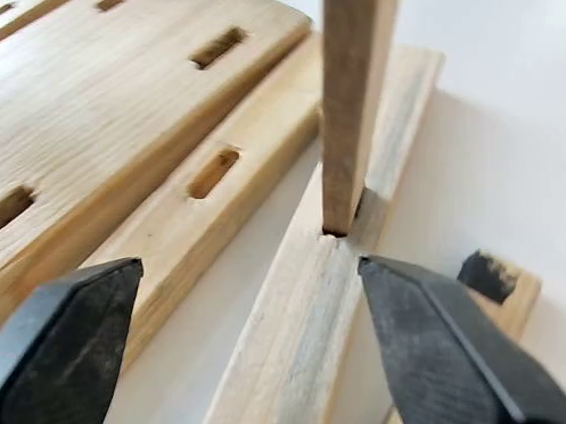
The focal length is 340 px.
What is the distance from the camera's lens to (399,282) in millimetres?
77

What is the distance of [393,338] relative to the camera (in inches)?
3.05

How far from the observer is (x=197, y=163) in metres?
0.151

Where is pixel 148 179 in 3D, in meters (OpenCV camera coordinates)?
(-0.060, -0.015, 0.153)

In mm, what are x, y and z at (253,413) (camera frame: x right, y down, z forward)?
(-9, 60, 97)

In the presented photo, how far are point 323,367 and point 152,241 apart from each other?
7.8 cm

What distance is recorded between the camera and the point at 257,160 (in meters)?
0.152

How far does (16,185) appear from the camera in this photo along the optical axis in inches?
5.45

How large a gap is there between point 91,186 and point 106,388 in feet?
0.302

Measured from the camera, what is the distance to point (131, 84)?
170 millimetres

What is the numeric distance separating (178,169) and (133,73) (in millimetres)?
63

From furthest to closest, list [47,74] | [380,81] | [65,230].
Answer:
[47,74] > [65,230] > [380,81]

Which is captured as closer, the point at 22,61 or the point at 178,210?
the point at 178,210

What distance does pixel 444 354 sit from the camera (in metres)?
0.060

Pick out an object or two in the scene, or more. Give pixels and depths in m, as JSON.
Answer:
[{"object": "leg", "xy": [316, 326], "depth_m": 0.110}, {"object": "crossbar", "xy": [355, 79], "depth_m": 0.076}]

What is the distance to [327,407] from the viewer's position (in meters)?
0.097

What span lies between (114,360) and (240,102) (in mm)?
134
